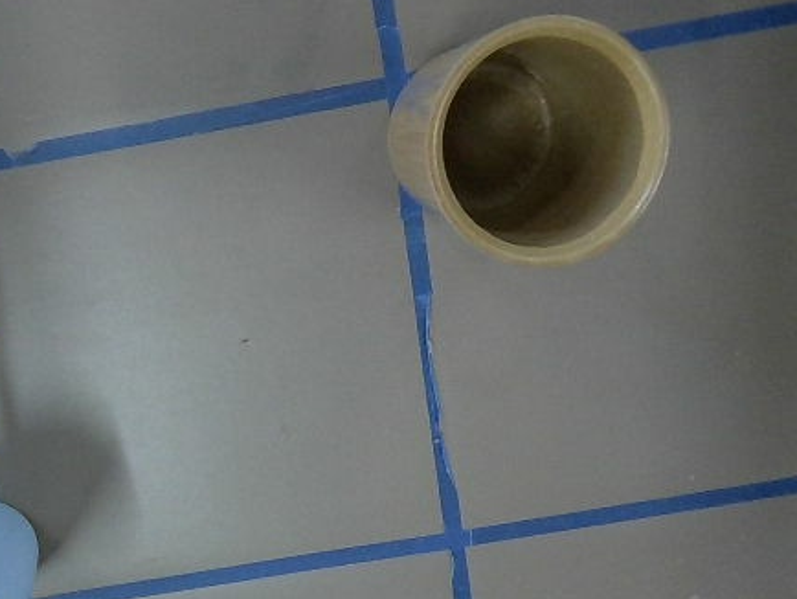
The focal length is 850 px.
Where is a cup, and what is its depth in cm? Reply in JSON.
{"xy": [527, 133], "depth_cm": 39.5}
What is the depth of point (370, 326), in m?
0.432
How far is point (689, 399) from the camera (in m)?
0.443
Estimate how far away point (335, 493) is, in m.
0.457
